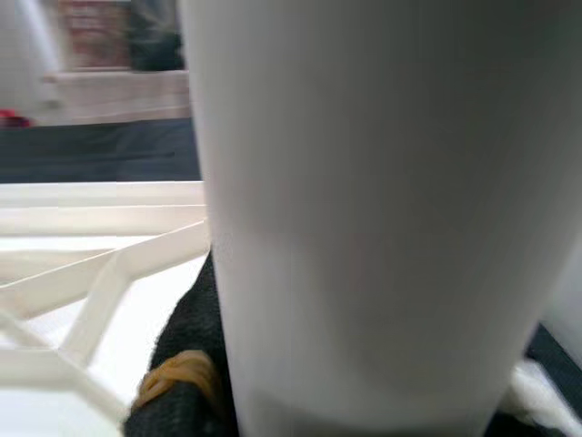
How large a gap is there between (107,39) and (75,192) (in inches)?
32.51

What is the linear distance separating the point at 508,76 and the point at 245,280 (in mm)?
46

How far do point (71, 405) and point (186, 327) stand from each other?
0.557ft

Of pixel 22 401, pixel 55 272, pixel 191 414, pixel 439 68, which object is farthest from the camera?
pixel 55 272

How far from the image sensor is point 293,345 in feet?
0.203

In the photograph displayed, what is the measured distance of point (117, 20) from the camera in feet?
3.259

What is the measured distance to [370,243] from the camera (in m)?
0.051

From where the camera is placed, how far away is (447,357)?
2.38 inches

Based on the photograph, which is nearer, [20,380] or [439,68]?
[439,68]

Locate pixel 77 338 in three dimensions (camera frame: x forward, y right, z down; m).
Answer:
(0.221, -0.128, 0.074)

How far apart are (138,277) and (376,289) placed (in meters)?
0.263

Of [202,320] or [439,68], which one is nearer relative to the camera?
[439,68]

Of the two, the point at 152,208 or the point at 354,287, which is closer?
the point at 354,287

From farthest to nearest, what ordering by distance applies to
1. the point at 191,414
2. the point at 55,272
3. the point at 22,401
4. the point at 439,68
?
the point at 55,272 > the point at 22,401 > the point at 191,414 > the point at 439,68

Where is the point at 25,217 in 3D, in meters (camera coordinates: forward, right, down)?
(0.358, -0.258, 0.001)

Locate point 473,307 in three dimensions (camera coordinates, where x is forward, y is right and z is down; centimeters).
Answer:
(5.6, 2.8, 1.4)

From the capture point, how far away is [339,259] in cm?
5.3

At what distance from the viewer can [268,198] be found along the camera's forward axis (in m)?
0.052

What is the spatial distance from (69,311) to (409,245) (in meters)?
0.260

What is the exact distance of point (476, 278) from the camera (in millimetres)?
53

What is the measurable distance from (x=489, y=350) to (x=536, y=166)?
32 millimetres

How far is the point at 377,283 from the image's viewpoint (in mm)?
53

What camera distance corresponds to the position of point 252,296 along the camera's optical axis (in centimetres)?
6.1
